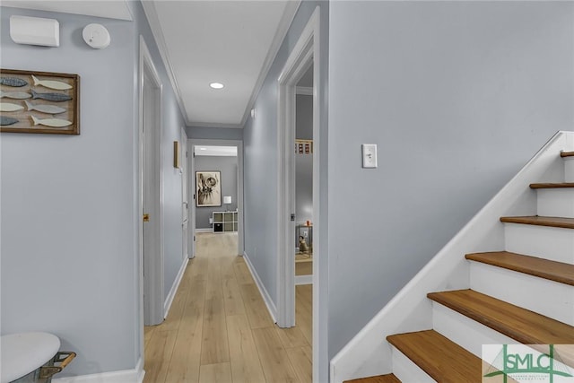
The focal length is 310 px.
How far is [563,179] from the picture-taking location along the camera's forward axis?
1836mm

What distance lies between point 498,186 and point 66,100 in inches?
96.8

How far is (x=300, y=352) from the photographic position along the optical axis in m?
2.22

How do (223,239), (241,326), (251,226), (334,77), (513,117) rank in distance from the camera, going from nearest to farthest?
(334,77) < (513,117) < (241,326) < (251,226) < (223,239)

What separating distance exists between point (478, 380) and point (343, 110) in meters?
1.24

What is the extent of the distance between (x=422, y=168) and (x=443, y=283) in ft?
2.02

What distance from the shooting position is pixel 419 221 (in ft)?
5.42

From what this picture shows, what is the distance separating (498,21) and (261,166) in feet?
7.95

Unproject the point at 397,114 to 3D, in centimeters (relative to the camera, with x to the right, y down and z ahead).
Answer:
(58, -40, 162)

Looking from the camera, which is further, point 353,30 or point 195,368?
point 195,368

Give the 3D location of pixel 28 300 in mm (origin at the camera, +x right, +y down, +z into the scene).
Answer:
(-1403, 593, 1677)

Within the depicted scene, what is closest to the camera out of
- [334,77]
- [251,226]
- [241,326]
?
[334,77]

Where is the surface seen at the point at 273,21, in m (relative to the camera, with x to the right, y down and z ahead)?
(-0.09, -1.23, 2.23)

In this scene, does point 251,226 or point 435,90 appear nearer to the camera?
point 435,90

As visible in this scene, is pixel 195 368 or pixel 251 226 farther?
pixel 251 226

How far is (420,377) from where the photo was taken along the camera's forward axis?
1329 mm

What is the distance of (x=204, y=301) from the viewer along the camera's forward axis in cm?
325

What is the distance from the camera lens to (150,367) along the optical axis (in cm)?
205

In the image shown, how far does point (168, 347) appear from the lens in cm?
230

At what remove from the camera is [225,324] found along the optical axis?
270 cm

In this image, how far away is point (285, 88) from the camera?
2486mm

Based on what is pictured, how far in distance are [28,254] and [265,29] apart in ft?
6.93

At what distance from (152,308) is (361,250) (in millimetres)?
2009
